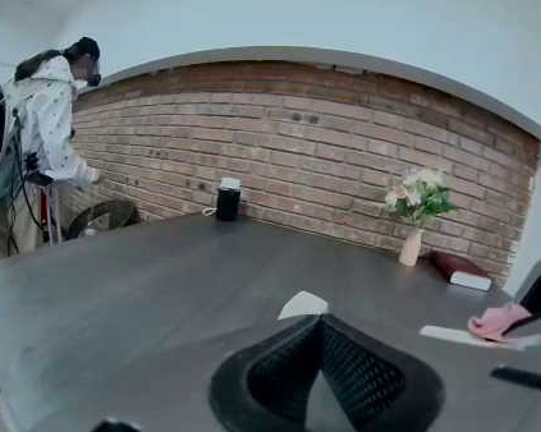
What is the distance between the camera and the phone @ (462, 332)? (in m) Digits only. 0.131
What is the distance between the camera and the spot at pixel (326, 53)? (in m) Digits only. 0.538
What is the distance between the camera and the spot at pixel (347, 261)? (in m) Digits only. 0.512
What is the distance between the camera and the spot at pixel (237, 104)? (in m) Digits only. 0.802
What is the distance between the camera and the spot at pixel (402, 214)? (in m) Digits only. 0.494
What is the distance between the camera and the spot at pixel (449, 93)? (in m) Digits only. 0.474
